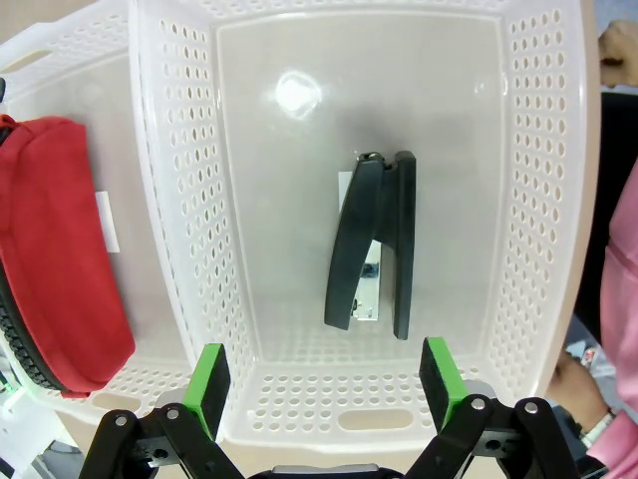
How far is the point at (491, 389) from me, looking through this camera? (in cm) Digits only.
9.9
How far is the point at (620, 320) from me, looking through this camera? (in cm) Digits only.
27.8
How far is the point at (415, 329) from me, looking through this camera? (in cm) Digits only.
26.5
How far is the point at (412, 165) from me, looking through this camera? (in cm) Digits only.
19.1
How far is the point at (559, 433) from me, looking through this camera? (in cm) Digits only.
7.3
How far is the point at (76, 207) from me, looking through this camera? (in cm) Digits only.
21.7
